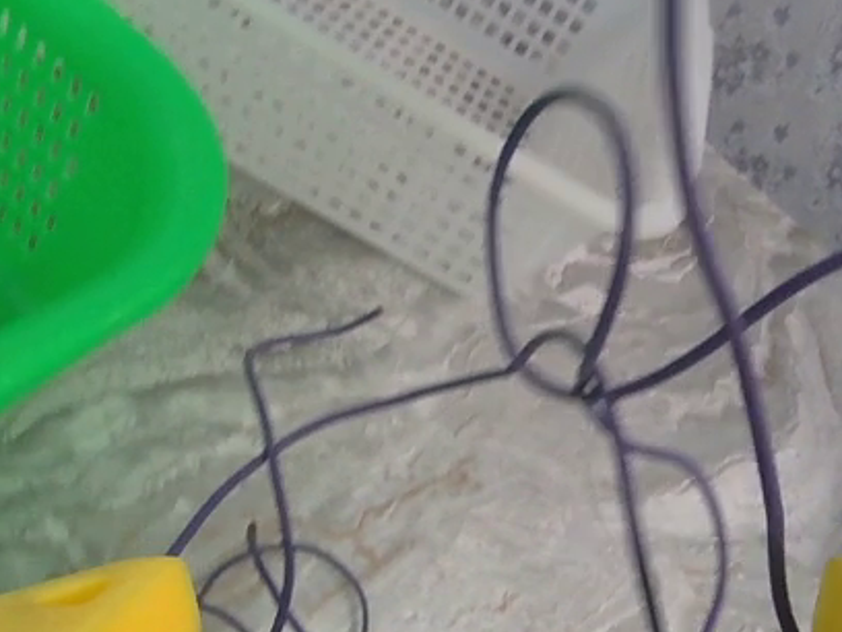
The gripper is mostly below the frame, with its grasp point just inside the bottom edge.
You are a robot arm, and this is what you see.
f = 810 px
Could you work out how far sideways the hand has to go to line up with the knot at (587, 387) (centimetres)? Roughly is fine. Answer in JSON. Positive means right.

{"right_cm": 4}

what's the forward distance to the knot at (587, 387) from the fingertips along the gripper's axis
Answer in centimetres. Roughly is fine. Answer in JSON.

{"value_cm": 25}

